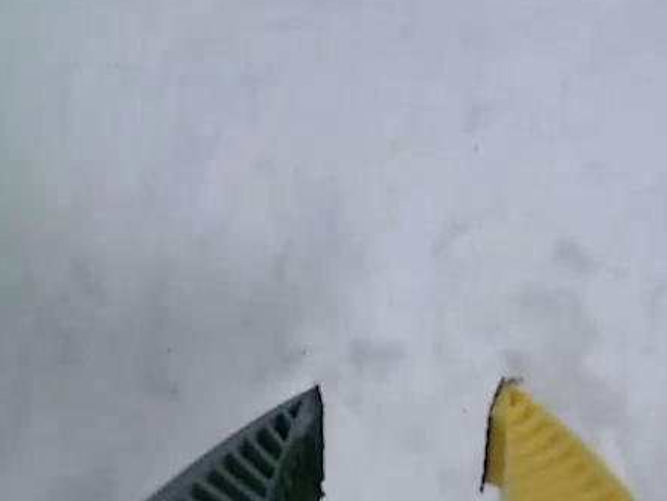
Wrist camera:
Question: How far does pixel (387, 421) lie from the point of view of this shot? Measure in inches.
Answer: 6.5 inches

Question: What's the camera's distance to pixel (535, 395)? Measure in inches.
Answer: 6.7 inches

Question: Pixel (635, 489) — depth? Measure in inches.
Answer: 6.6 inches

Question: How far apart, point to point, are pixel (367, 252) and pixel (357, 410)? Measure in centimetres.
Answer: 3.9 centimetres

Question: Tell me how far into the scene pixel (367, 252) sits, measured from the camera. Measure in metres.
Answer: 0.173 metres

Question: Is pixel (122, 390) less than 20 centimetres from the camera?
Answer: yep

